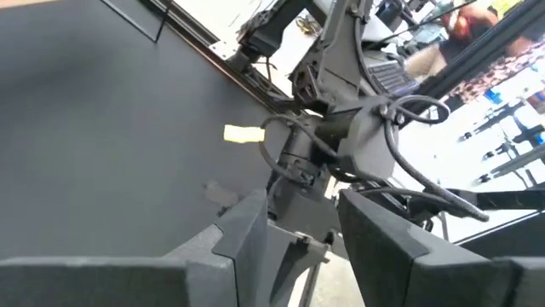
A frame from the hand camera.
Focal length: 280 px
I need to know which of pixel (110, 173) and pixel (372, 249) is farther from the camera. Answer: Pixel (110, 173).
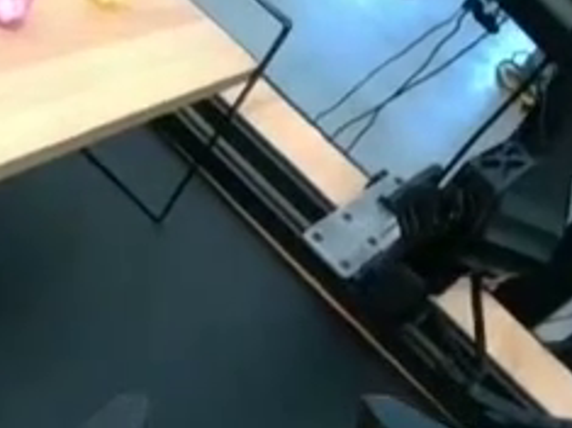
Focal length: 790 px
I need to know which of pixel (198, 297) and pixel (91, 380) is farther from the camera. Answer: Pixel (198, 297).
